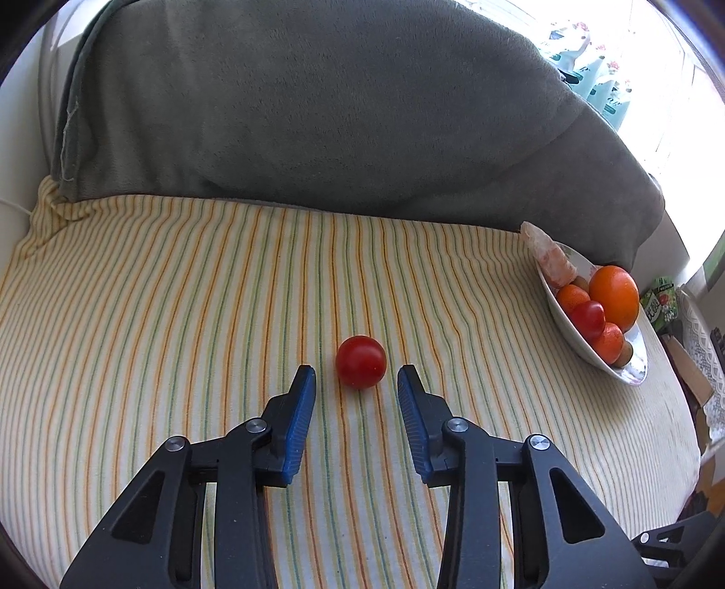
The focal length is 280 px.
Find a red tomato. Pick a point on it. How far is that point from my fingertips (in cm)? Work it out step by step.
Where the fingertips would meet: pixel (356, 373), depth ≈ 13.1 cm
Red tomato: pixel (360, 361), depth ≈ 12.1 cm
Ahead = object depth - fingertip depth = 12.1 - 13.1 = -1.0 cm
Right of the fingertips ≈ 0.2 cm
Down from the fingertips ≈ -0.8 cm
Total distance = √(ahead² + right² + down²) = √((-1.0)² + 0.2² + (-0.8)²) = 1.3 cm
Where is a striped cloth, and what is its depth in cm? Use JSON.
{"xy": [181, 294], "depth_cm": 13.8}
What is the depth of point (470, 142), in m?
0.176
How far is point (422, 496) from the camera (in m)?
0.102
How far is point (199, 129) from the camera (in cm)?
14.8
